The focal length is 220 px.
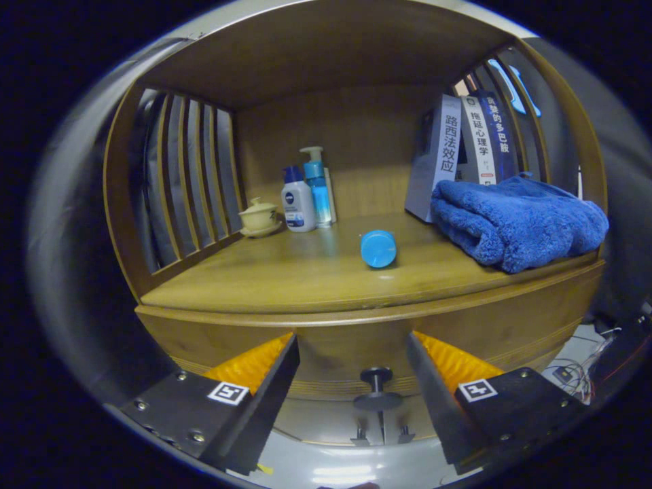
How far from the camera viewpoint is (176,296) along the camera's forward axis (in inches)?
7.74

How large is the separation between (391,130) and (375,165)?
0.104 metres

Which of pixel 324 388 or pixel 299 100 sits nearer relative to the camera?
pixel 324 388

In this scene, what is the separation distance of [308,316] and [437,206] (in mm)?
211

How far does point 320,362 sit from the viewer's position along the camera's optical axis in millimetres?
144

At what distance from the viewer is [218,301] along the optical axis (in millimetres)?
174

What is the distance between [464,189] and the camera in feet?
0.612

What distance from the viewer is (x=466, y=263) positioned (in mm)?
160

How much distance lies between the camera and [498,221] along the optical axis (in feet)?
0.414

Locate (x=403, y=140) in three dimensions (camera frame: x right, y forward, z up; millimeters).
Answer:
(159, 417, 266)

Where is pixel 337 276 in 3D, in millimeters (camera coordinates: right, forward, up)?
(10, 186, -31)

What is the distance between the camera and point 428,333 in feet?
0.416

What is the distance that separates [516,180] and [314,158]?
372 millimetres

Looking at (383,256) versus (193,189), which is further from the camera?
(193,189)

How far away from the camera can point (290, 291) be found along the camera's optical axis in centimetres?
17.3

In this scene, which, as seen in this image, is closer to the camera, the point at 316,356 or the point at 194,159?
the point at 316,356

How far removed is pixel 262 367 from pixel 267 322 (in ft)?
0.165

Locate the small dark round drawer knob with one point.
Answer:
[377, 388]
